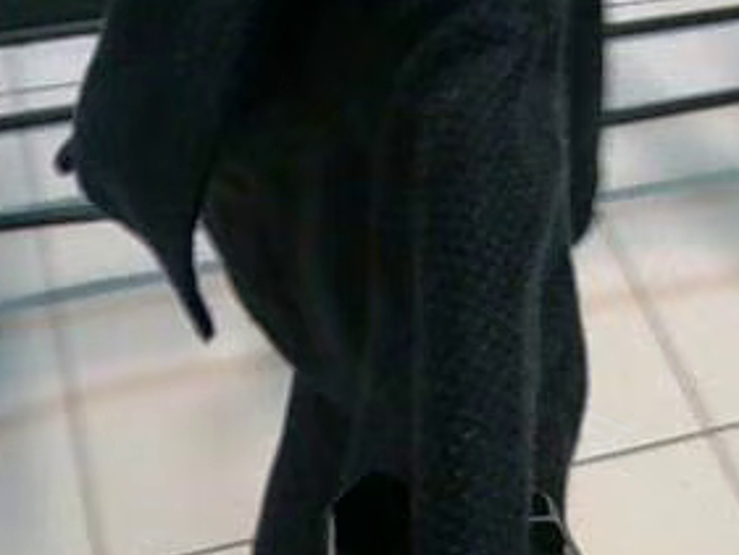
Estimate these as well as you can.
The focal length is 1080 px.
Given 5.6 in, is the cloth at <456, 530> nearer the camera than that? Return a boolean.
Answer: True
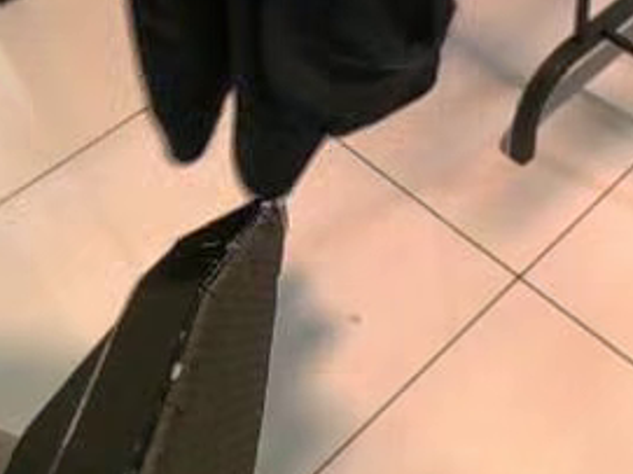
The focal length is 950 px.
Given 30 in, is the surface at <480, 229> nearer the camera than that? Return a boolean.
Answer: False
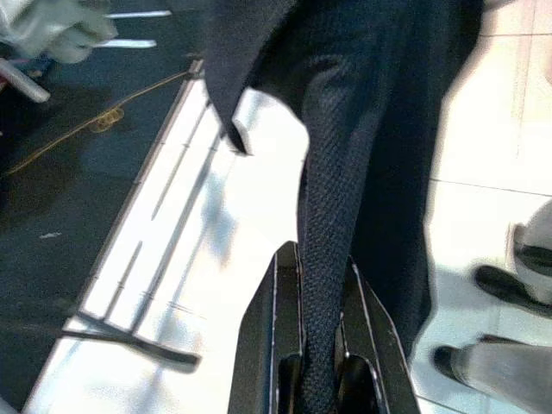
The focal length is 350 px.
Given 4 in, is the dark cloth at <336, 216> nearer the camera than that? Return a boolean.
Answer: True
